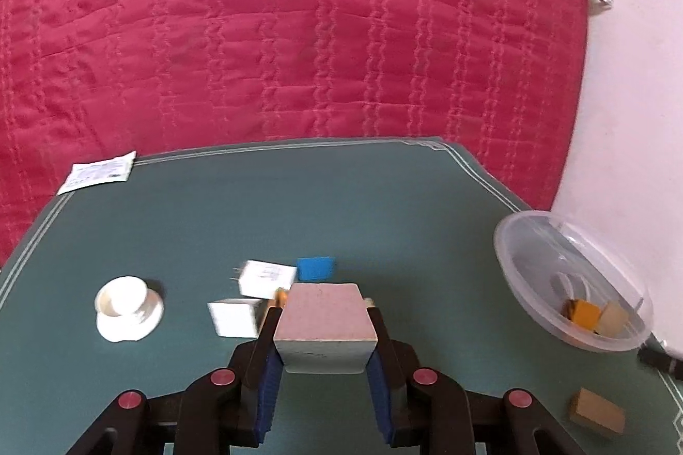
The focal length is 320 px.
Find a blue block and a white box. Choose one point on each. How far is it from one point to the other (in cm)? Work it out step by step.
Blue block: at (309, 267), depth ≈ 28.0 cm
White box: at (326, 333), depth ≈ 9.1 cm
Gap across the image ≈ 1.5 cm
Depth gap = 28.0 - 9.1 = 18.9 cm
Total distance = √(gap across the image² + depth gap²) = √(1.5² + 18.9²) = 19.0 cm
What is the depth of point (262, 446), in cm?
16.3
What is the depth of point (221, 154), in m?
0.527
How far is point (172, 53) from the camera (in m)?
0.457
